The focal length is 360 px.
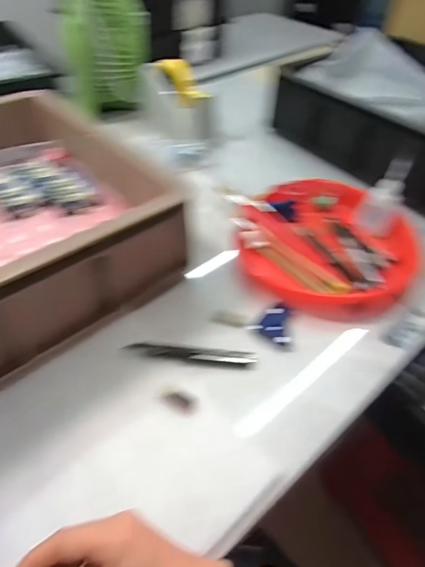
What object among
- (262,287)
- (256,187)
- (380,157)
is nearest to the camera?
(262,287)

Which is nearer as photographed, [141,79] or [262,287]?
[262,287]

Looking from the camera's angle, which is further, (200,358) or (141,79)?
(141,79)

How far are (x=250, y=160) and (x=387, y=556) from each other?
68.3cm

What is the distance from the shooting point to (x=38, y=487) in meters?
0.30

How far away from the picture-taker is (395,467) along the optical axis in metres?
0.53

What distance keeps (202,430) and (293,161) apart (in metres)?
0.53

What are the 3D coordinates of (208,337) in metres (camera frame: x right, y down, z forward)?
(-0.005, 0.061, 0.408)

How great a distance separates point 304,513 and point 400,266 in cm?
38.6

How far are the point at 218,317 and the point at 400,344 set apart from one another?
0.690 feet

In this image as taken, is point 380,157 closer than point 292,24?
Yes

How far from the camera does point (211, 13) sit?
947 mm

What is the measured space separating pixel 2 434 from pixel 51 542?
122mm

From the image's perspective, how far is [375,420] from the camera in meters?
0.55

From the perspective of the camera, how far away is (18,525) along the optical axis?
276mm

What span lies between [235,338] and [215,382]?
0.190 ft

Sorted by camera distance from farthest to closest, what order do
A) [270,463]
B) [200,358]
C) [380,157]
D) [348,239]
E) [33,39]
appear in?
[33,39] > [380,157] > [348,239] > [200,358] > [270,463]

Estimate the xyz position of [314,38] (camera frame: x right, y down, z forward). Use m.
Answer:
(0.365, -0.876, 1.298)

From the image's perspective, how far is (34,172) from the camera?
1.931 feet

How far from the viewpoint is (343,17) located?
2.00 metres

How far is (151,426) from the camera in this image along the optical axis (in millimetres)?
342

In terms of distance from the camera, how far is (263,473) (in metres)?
0.32

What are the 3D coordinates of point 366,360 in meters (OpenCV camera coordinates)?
(0.166, 0.083, 0.390)
